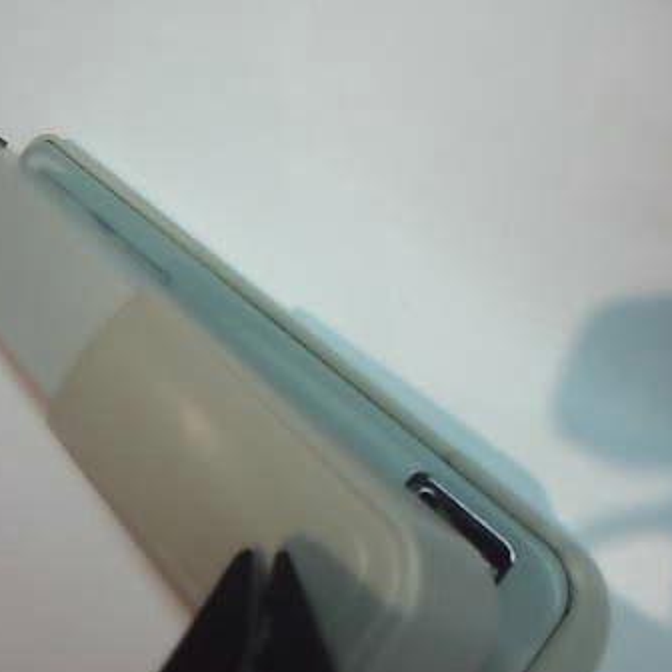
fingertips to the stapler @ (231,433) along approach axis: 2 cm
